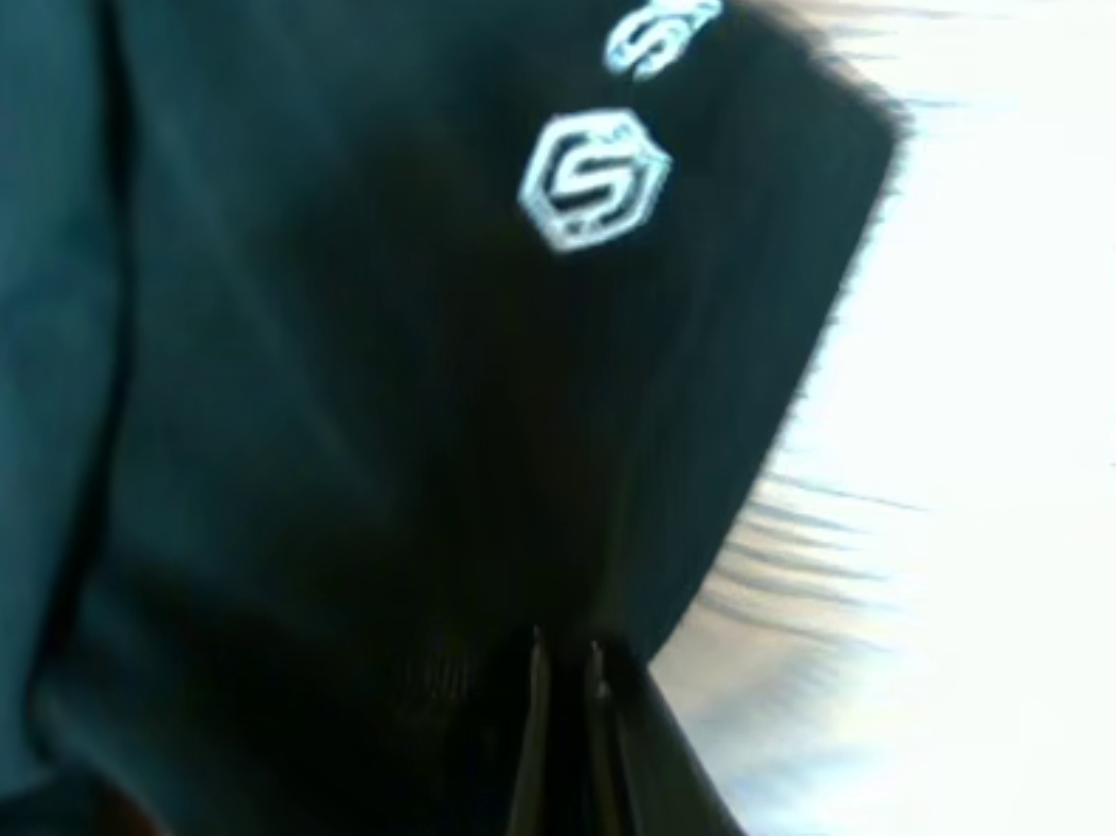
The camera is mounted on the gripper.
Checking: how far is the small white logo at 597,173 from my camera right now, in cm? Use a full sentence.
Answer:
The small white logo at 597,173 appears at a camera distance of 14.8 centimeters.
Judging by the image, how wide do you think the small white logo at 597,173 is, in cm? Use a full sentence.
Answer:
The span of the small white logo at 597,173 from edge to edge is 2.3 centimeters.
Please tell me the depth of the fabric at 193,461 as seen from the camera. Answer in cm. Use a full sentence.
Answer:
The fabric at 193,461 sits 16.6 centimeters from the camera.
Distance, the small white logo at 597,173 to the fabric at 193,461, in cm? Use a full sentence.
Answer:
The estimated distance from the fabric at 193,461 to the small white logo at 597,173 is 9.0 centimeters.
